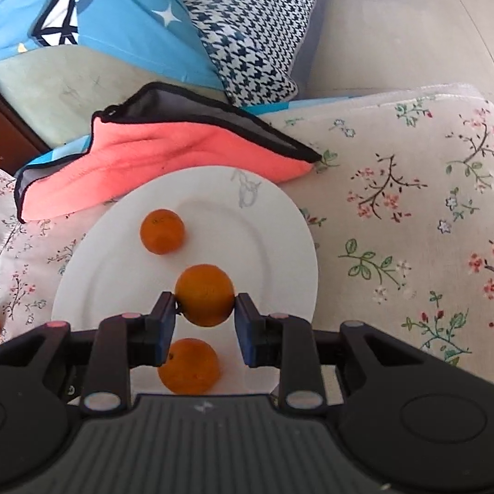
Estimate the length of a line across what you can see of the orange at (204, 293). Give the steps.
Real span ≈ 2.6 cm
Endpoints: (195, 265), (215, 325)
Span in the image = √((215 − 195)² + (325 − 265)²) = 63 px
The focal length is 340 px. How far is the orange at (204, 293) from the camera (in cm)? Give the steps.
Distance from the camera = focal length × real span ÷ span in the image = 340 × 2.6 ÷ 63 = 14.0 cm
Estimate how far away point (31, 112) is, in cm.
45.0
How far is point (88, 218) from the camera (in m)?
0.329
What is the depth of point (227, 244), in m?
0.230
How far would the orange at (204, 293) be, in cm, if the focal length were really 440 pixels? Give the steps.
Distance from the camera = focal length × real span ÷ span in the image = 440 × 2.6 ÷ 63 = 18.2 cm
